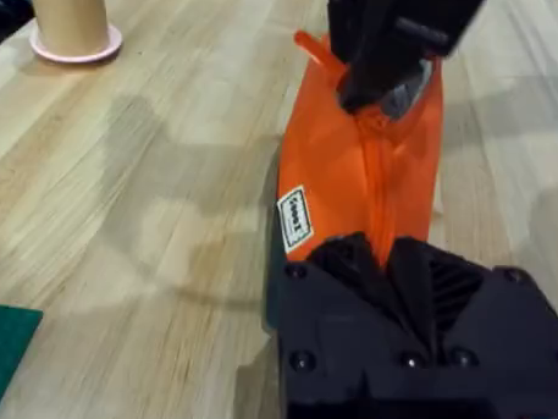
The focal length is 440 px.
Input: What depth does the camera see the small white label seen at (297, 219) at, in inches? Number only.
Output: 9.7
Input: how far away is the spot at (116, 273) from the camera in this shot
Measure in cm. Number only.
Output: 26.0
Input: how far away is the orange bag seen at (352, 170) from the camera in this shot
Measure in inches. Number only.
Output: 8.9
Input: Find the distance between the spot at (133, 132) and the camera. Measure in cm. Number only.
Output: 34.7
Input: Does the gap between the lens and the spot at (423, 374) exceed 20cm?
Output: Nope
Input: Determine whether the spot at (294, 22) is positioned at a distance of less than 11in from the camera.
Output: Nope
